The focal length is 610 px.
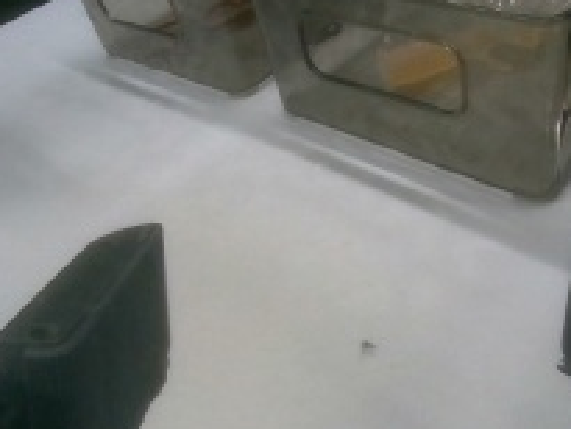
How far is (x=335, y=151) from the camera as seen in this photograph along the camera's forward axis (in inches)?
11.15

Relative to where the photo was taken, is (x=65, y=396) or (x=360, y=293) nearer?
(x=65, y=396)

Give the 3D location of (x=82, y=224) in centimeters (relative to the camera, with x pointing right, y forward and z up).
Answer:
(-9.5, 28.8, -0.5)

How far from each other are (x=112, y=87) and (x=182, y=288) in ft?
0.634

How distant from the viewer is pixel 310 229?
9.80 inches

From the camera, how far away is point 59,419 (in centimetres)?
6.5

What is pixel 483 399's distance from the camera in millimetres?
177

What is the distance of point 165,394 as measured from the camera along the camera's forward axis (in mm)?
207

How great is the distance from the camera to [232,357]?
21.0 centimetres

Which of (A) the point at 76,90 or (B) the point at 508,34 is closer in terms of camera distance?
(B) the point at 508,34

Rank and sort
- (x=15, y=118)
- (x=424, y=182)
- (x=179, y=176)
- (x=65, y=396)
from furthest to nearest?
(x=15, y=118), (x=179, y=176), (x=424, y=182), (x=65, y=396)

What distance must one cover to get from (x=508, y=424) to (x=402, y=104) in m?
0.130

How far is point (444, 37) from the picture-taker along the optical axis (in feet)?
0.682

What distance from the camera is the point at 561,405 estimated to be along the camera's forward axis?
17.0cm

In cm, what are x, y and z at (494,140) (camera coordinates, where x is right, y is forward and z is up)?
(7.8, 22.2, 2.7)

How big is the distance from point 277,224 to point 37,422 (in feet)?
0.635

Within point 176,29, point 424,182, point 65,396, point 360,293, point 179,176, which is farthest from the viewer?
point 176,29

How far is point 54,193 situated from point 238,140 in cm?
9.7

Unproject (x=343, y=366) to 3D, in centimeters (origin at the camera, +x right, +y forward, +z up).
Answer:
(1.9, 19.7, -5.0)

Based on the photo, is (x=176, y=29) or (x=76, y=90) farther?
(x=76, y=90)

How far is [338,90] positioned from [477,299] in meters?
0.116

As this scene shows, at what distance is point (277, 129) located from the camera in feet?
1.012

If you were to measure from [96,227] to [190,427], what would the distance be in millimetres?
124
